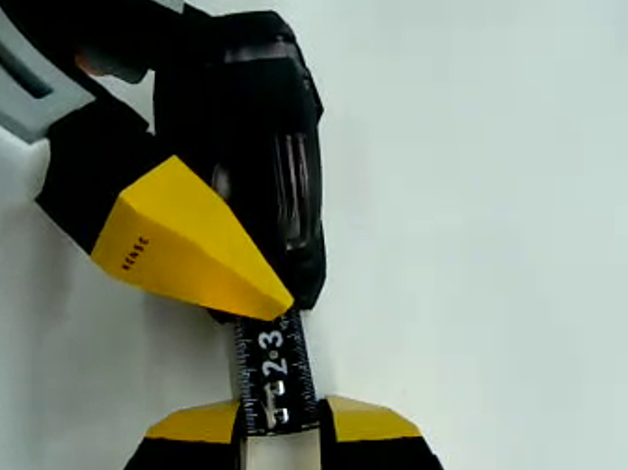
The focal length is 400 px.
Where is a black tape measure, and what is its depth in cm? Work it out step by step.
Location: (276, 383)
Endpoints: (239, 380), (309, 367)
Size in the image = √((309 − 239)² + (380 − 367)²) = 71 px
Physical size ≈ 2.2 cm
Depth = focal length × physical size / size in the image = 400 × 2.2 / 71 = 12.4 cm
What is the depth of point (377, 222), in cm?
16.2
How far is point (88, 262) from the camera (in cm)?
15.8
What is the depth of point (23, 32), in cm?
8.5
